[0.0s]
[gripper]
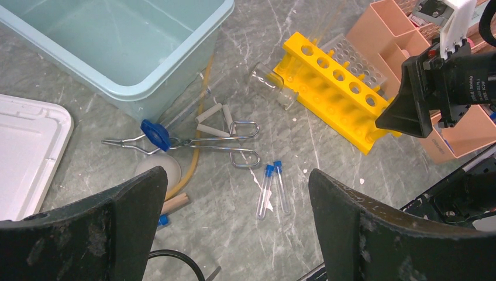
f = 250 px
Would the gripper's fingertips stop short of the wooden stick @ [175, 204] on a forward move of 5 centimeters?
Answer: Yes.
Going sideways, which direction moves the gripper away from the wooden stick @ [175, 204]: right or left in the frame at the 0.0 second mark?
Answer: Right.
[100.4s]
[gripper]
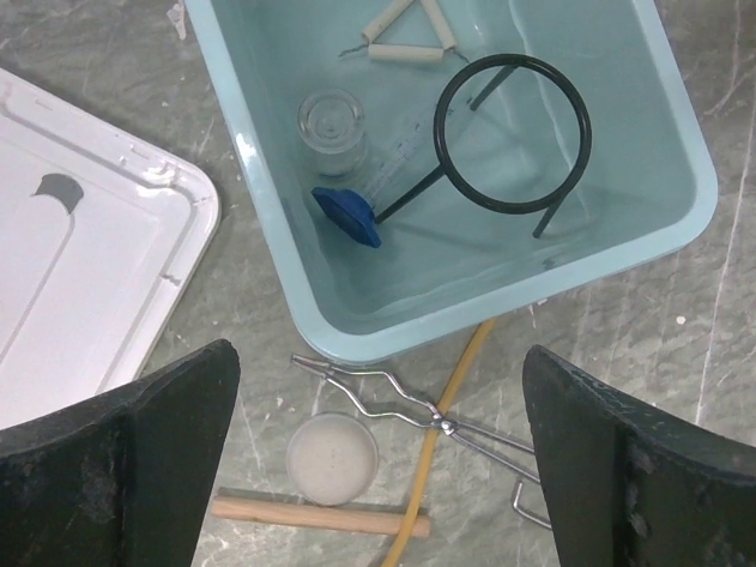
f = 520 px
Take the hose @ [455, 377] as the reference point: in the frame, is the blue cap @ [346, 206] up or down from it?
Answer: Up.
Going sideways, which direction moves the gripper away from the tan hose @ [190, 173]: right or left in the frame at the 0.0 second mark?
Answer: Right.
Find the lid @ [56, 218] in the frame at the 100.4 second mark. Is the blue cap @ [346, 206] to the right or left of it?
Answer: Right.
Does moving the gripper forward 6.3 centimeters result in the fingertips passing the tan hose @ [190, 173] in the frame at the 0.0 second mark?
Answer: No.
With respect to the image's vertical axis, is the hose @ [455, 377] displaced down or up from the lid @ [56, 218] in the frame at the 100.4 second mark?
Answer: Down.
